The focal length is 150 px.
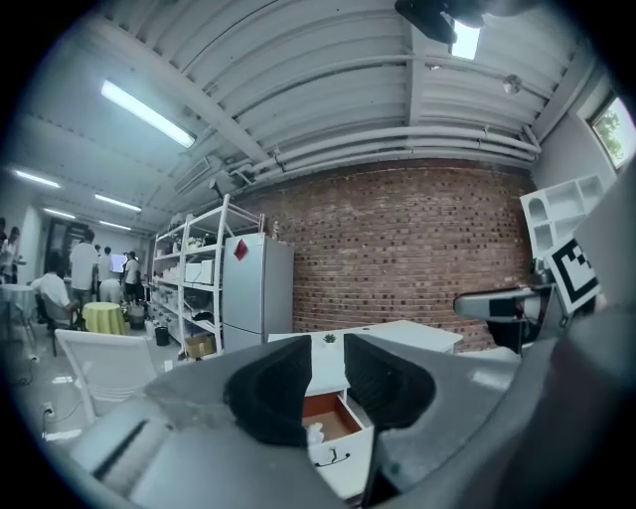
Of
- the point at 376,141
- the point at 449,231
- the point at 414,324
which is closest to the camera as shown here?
the point at 414,324

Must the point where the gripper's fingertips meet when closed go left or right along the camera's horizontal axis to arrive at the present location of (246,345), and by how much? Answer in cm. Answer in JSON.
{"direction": "left", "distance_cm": 63.4}

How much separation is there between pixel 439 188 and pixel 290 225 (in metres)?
1.703

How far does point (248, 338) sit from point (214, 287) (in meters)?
0.583

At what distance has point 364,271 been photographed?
55.68 inches

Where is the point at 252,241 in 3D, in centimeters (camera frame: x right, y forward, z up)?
(-57.2, 117.8, 13.5)

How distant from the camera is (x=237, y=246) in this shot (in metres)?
1.228

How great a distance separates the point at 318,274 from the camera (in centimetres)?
156.8

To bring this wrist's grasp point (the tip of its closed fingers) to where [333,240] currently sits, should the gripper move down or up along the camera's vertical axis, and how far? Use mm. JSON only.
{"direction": "up", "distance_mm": 234}

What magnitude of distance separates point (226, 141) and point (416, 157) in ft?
7.627

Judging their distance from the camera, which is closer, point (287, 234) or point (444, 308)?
point (444, 308)

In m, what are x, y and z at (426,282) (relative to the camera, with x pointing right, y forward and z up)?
(0.966, 1.205, -0.235)

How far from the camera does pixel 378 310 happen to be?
1.327 metres

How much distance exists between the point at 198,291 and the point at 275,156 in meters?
2.165

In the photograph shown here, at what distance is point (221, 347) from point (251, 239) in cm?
109.3

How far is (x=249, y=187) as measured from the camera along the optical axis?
200.7 cm

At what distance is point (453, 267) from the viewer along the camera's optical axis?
1.129 m

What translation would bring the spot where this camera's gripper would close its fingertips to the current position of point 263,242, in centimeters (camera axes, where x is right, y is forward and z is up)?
(-47.2, 104.3, 17.6)

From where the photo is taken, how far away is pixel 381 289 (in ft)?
4.399

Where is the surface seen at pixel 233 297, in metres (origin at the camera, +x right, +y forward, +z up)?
(-0.776, 1.179, -0.355)

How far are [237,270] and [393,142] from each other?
6.304ft

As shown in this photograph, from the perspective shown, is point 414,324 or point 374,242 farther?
point 374,242

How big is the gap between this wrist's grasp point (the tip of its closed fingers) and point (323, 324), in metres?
1.524

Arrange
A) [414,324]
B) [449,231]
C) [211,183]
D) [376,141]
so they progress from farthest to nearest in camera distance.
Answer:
[211,183], [376,141], [449,231], [414,324]

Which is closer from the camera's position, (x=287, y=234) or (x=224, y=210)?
(x=224, y=210)

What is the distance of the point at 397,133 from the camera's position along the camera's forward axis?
1.059 meters

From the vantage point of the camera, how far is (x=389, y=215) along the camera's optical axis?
1388 millimetres
